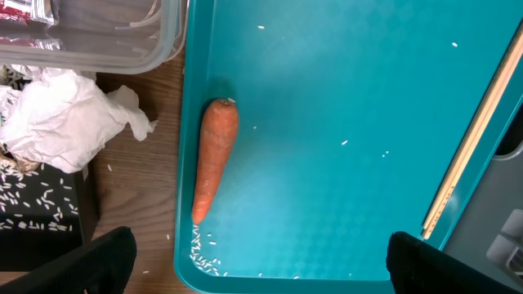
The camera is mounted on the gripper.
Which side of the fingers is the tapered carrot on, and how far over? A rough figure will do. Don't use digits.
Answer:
left: four centimetres
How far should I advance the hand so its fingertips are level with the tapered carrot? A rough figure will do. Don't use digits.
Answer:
twelve centimetres
